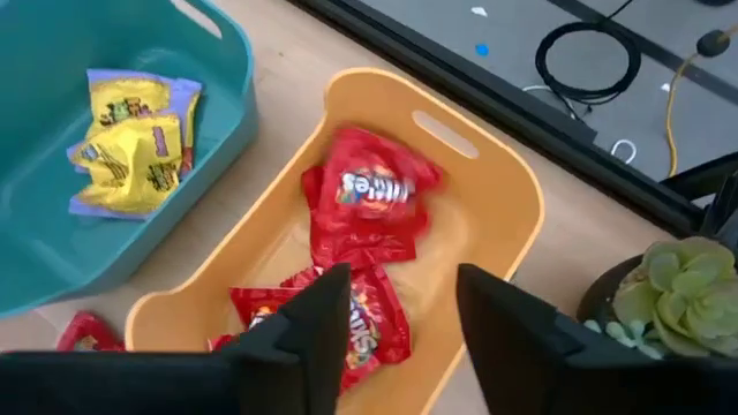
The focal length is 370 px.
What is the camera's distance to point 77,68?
10.26 inches

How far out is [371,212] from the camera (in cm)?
24.9

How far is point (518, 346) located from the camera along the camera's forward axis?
0.071m

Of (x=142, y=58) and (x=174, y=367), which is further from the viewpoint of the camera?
(x=142, y=58)

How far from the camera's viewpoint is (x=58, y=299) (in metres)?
0.189

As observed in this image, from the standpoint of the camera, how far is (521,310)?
7.4cm

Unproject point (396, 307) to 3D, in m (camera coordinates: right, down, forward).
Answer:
(0.018, 0.064, 0.245)

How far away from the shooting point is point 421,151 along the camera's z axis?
0.827 feet

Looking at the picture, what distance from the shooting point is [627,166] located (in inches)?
10.88

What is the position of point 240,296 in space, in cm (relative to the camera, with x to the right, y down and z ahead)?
(-8.5, 5.7, 24.6)

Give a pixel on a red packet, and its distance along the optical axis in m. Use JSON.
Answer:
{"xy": [371, 194], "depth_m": 0.245}

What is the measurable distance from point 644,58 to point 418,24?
2.718 feet

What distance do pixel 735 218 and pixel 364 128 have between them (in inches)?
10.15

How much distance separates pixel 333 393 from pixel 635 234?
0.949ft

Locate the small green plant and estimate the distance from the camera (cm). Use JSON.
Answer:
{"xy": [680, 294], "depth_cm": 19.5}

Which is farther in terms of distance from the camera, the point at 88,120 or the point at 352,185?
the point at 88,120

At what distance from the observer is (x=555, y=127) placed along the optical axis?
0.922 ft

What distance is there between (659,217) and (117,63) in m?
0.423

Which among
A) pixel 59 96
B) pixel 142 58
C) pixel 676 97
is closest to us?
pixel 59 96
